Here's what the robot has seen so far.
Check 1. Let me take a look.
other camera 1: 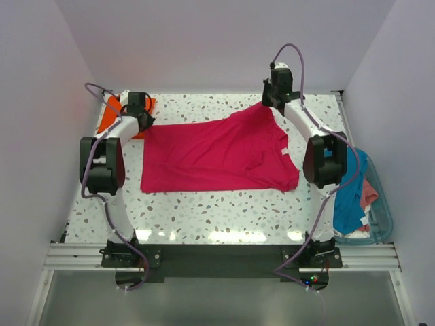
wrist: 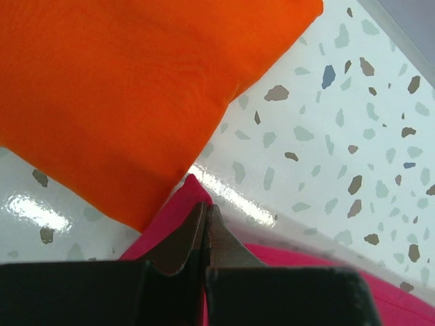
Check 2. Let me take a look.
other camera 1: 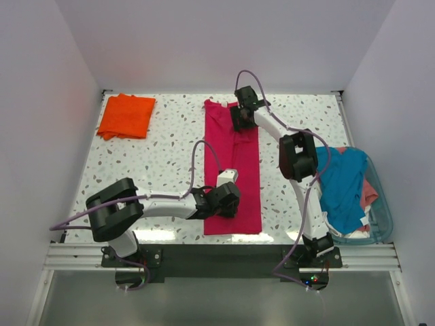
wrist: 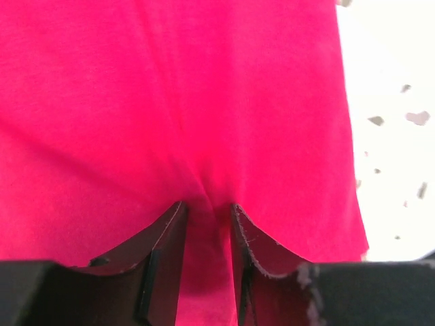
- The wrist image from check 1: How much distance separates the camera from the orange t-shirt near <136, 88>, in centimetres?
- 16.1 centimeters.
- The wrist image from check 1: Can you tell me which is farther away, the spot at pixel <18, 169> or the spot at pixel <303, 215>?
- The spot at pixel <303, 215>.
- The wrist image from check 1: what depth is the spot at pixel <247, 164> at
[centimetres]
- 21.5 centimeters.
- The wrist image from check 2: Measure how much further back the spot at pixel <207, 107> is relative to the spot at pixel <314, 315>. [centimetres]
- 10.9 centimeters.
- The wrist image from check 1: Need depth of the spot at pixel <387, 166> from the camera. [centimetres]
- 25.8 centimeters.
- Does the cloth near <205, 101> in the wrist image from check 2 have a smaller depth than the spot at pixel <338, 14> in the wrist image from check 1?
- Yes.
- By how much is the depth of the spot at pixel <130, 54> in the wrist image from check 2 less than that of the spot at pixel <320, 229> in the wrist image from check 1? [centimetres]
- 11.6 centimeters.
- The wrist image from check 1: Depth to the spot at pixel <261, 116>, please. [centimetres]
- 21.5 centimeters.
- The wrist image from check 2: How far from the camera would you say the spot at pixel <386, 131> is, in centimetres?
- 18.9 centimeters.
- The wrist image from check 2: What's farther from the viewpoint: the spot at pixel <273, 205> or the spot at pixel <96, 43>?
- The spot at pixel <273, 205>.
